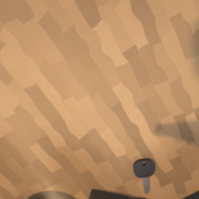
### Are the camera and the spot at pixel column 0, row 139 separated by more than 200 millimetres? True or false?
False.

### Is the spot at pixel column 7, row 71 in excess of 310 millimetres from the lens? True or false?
False.

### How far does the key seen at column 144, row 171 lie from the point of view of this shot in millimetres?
171 millimetres.

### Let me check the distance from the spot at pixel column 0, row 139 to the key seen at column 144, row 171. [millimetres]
136 millimetres.

